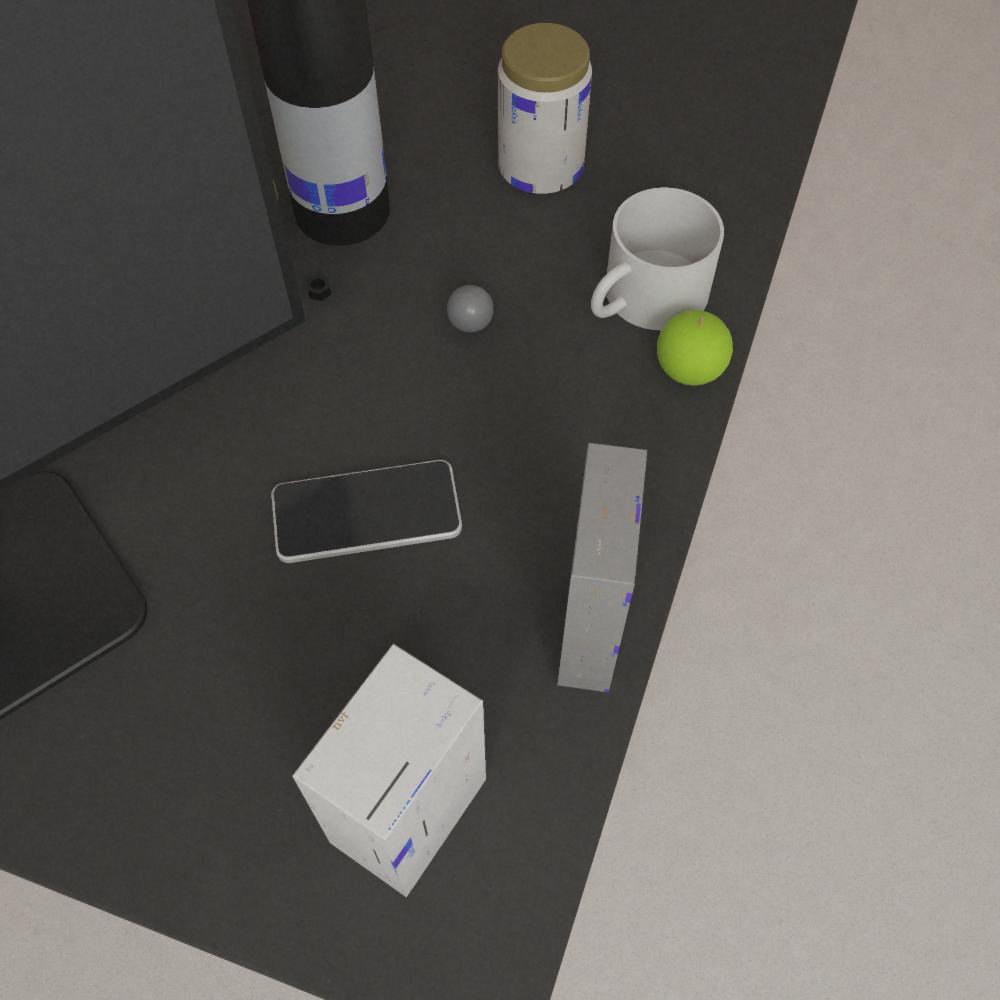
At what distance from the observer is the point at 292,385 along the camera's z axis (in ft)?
3.058

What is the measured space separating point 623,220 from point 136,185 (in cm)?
44.6

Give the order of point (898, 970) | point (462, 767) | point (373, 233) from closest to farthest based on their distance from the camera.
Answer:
point (462, 767) → point (373, 233) → point (898, 970)

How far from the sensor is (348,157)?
92.6cm

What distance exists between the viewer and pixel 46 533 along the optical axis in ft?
2.791

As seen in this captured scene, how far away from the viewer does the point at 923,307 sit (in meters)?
1.967

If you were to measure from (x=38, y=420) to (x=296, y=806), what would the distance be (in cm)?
30.6

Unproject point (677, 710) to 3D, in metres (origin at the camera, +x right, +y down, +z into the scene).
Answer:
(0.254, 0.301, 1.597)

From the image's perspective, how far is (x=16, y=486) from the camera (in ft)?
2.859

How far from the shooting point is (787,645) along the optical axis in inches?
64.83

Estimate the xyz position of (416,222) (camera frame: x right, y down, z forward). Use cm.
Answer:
(-7.7, -25.5, 102.4)

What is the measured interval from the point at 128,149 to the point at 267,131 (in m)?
0.502

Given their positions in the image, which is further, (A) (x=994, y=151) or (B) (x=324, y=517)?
(A) (x=994, y=151)

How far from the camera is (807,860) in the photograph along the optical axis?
1492 millimetres

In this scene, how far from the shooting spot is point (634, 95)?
1.109 meters

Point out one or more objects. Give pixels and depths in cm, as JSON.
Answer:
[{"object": "jar", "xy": [543, 107], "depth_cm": 94.8}, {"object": "ball", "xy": [470, 308], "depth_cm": 92.8}]

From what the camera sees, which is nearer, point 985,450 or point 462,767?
point 462,767

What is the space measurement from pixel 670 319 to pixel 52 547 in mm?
517
